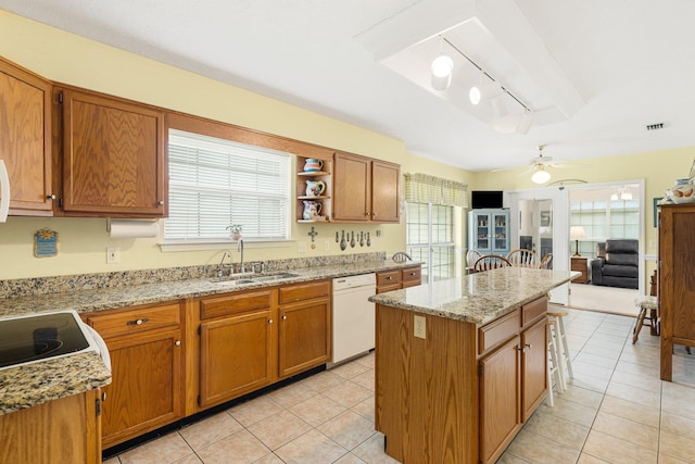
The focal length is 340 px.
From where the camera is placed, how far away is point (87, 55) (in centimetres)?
221

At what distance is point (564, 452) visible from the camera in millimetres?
1984

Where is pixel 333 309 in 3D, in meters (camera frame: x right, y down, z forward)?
(-0.12, 0.71, 3.09)

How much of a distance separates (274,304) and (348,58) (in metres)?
1.94

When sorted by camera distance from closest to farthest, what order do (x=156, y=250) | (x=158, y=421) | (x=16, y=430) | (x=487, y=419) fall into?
(x=16, y=430) < (x=487, y=419) < (x=158, y=421) < (x=156, y=250)

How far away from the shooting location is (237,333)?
2.42 meters

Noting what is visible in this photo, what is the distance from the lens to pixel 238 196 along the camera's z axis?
315 cm

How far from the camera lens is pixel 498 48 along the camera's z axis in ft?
7.30

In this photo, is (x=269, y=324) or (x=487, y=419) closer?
(x=487, y=419)

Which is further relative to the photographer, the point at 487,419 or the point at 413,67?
the point at 413,67

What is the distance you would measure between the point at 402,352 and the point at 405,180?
362 centimetres

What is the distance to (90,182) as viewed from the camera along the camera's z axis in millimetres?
2068

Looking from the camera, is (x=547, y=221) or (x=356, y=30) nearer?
(x=356, y=30)

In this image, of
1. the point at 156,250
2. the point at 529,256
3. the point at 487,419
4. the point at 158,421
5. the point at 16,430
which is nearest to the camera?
the point at 16,430

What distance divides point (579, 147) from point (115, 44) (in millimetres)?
5523

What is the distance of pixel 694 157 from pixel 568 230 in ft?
5.95

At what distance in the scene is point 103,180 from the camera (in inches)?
83.4

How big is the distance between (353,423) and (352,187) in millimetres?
2281

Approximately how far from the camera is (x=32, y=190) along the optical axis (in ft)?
6.00

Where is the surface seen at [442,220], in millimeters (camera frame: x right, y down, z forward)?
(1726, -217, 6098)

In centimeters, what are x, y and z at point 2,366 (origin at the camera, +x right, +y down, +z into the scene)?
(-103, 40, 100)

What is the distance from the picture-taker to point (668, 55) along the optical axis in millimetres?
2361

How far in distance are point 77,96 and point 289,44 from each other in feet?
4.37
